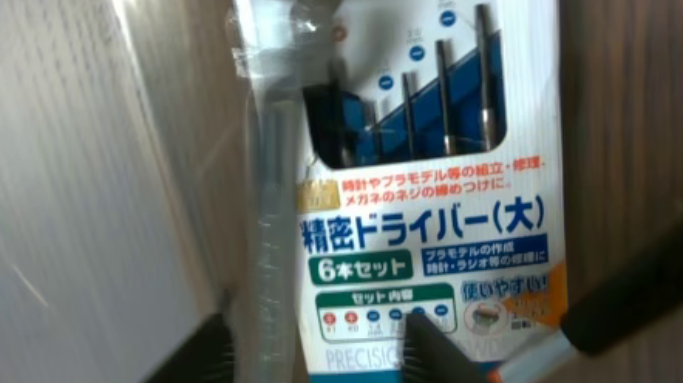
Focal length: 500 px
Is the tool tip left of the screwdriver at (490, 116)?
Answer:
yes
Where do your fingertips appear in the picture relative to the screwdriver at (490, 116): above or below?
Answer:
below
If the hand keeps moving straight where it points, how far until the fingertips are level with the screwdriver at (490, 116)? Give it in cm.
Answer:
5.1 cm
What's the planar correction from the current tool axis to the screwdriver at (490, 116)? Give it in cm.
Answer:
4.5 cm to the right, 3.0 cm up
